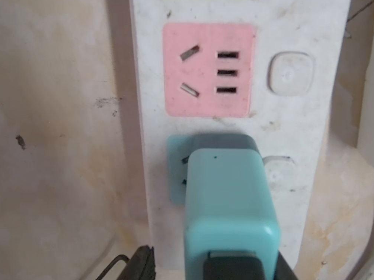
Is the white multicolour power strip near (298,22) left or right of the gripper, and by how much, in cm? 3.5 cm to the right
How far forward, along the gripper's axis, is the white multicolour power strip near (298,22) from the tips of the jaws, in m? ~0.031 m
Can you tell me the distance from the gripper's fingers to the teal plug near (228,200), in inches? ~1.5 in
